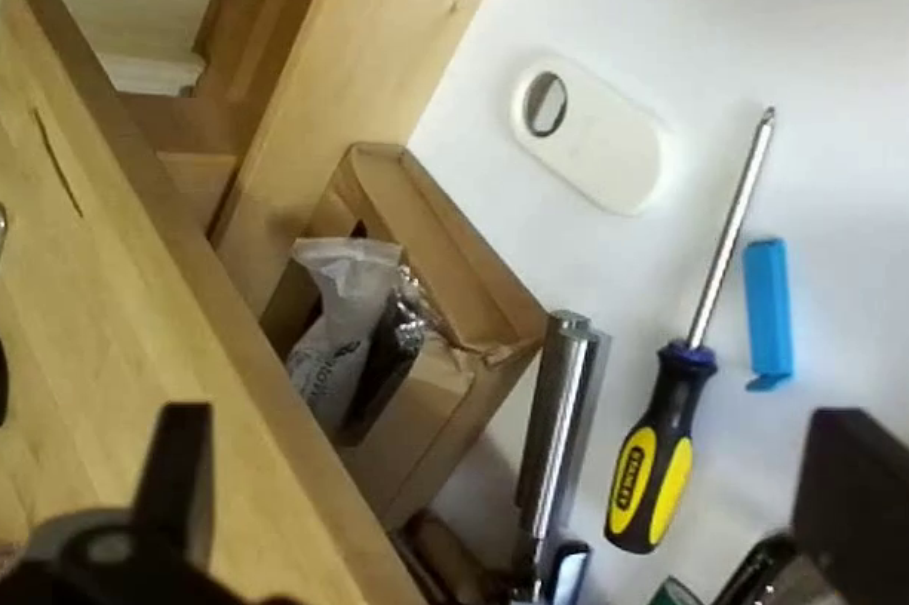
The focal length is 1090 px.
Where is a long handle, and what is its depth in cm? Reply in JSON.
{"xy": [654, 454], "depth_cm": 48.4}
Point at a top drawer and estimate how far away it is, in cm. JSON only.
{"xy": [128, 328], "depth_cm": 48.9}
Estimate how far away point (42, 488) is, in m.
0.577
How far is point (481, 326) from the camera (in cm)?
52.7
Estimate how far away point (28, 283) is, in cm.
58.1
